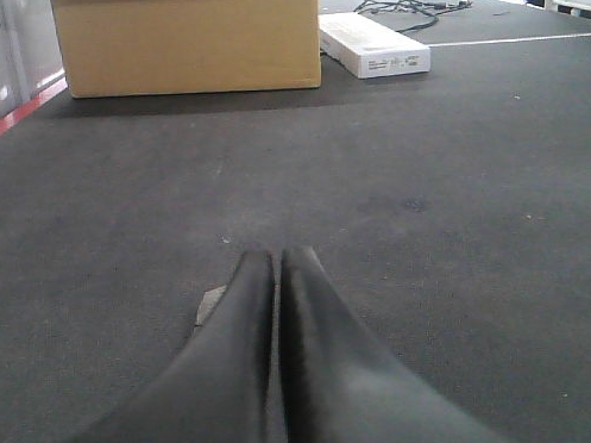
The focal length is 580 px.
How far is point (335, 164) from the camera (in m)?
0.693
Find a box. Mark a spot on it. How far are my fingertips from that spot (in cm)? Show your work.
Where the fingertips would meet: pixel (276, 289), depth ≈ 12.0 cm
Box: pixel (200, 18), depth ≈ 100.8 cm
Ahead = object depth - fingertip depth = 100.8 - 12.0 = 88.8 cm
Right of the fingertips ≈ -12.8 cm
Down from the fingertips ≈ -24.4 cm
Total distance = sqrt(ahead^2 + right^2 + down^2) = sqrt(88.8^2 + (-12.8)^2 + (-24.4)^2) = 93.0 cm
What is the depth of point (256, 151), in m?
0.753
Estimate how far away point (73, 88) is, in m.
1.060
